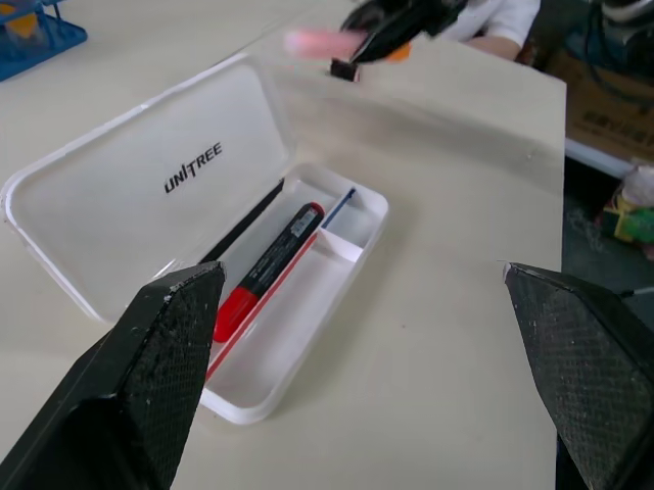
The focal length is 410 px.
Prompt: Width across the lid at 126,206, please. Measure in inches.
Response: Around 3.7 inches

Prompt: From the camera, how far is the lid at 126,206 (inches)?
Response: Around 8.5 inches

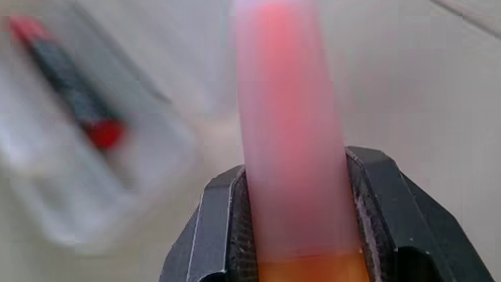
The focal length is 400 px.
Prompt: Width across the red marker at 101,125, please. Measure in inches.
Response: Around 0.7 inches

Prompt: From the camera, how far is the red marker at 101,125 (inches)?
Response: Around 7.9 inches

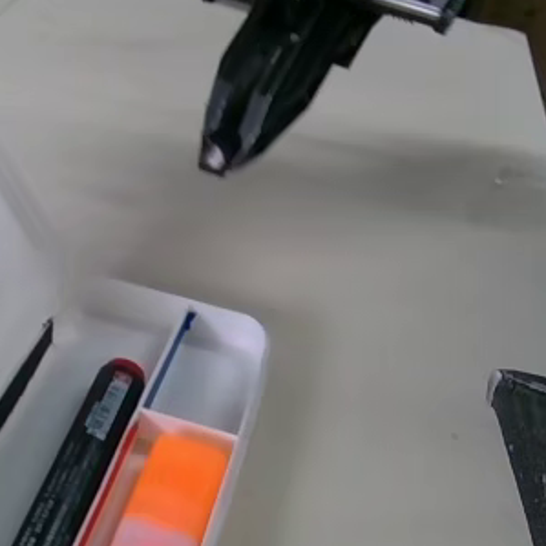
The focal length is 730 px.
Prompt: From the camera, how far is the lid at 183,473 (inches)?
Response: Around 9.4 inches

